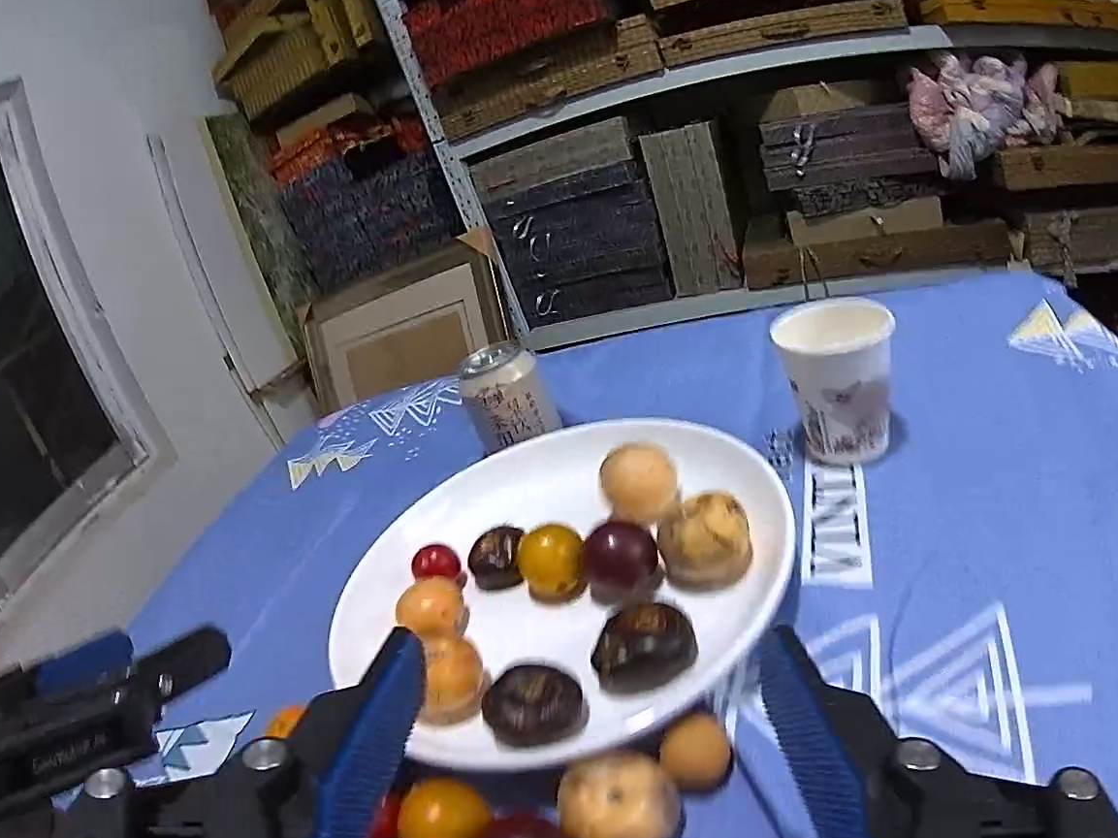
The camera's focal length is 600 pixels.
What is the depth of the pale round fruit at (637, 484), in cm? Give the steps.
Physical size: about 4.2 cm
Edges: (606, 496), (675, 470)
Size in pixels = sqrt((675 - 606)^2 + (496 - 470)^2) = 74 px
Distance = focal length * physical size / size in pixels = 600 * 4.2 / 74 = 34.1 cm
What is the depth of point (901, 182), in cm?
102.2
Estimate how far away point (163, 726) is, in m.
0.33
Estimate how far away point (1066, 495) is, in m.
0.25
